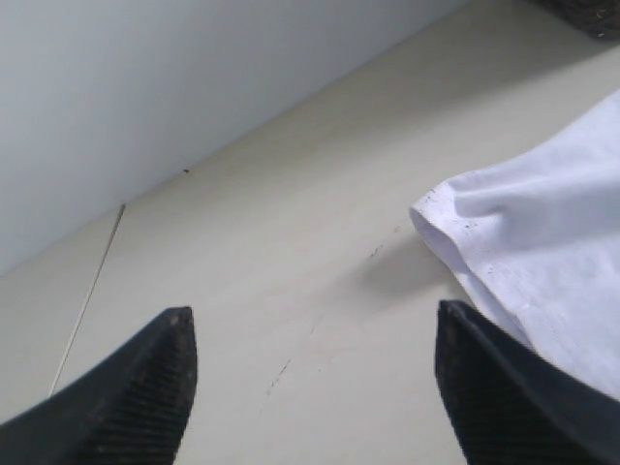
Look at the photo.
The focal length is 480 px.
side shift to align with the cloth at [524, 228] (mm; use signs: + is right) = +142
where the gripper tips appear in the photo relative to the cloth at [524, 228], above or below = below
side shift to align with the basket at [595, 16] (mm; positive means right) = +246
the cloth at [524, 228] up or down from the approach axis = down
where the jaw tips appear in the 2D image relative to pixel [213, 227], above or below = below
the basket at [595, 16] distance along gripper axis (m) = 0.346
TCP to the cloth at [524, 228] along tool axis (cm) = 19.3
